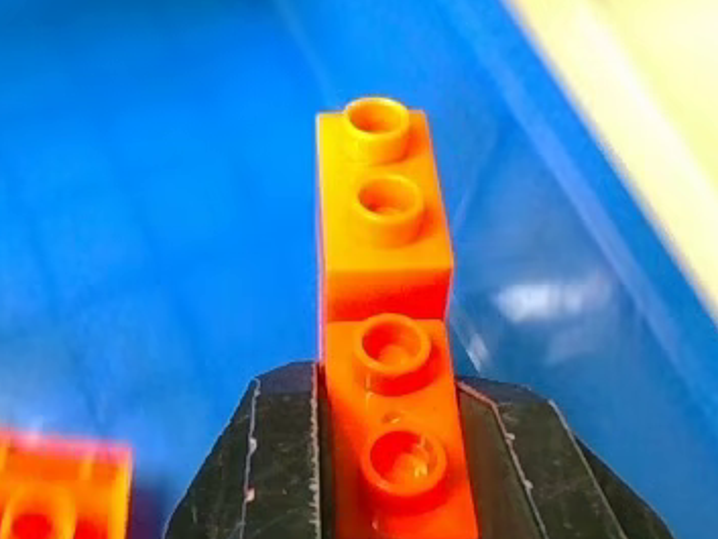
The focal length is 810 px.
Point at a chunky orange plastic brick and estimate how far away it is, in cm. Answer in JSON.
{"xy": [387, 251], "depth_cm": 10.5}
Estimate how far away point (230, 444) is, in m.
0.08
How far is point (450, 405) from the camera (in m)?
0.10
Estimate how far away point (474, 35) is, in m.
0.14
